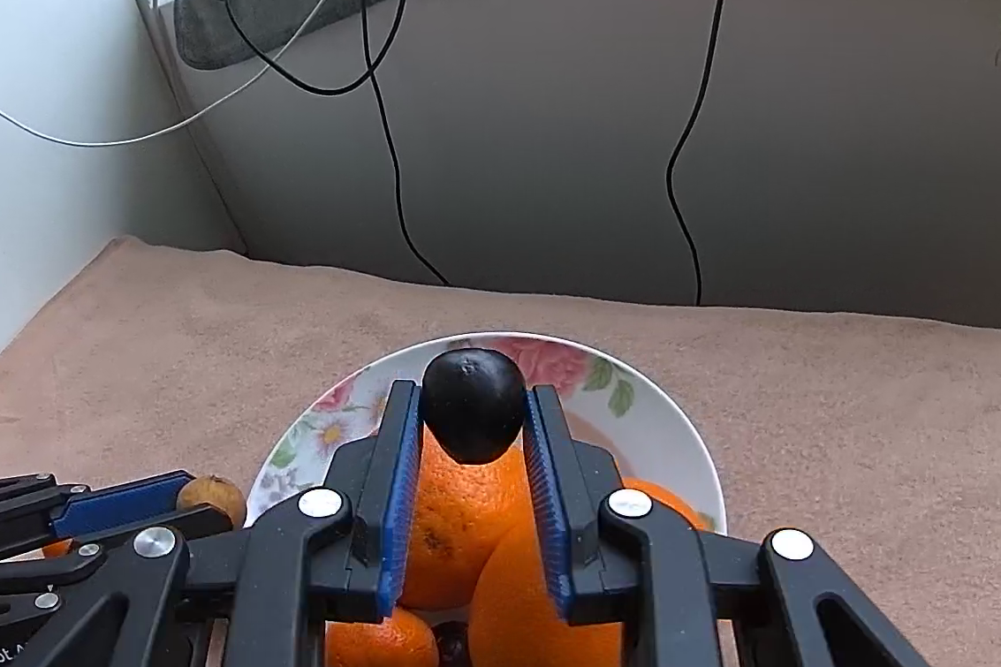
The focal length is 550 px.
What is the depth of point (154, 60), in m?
0.479
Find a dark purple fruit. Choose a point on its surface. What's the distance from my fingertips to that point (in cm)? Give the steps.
Where the fingertips would meet: at (471, 411), depth ≈ 12.9 cm
Dark purple fruit: at (474, 391), depth ≈ 11.0 cm
Forward = object depth − fingertip depth = 11.0 − 12.9 = -1.9 cm
Right of the fingertips ≈ 0.1 cm
Down from the fingertips ≈ -1.0 cm
Distance = √(forward² + right² + down²) = √((-1.9)² + 0.1² + (-1.0)²) = 2.1 cm
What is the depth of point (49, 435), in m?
0.279
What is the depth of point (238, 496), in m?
0.160
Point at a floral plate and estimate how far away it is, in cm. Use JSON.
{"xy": [637, 431], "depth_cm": 19.6}
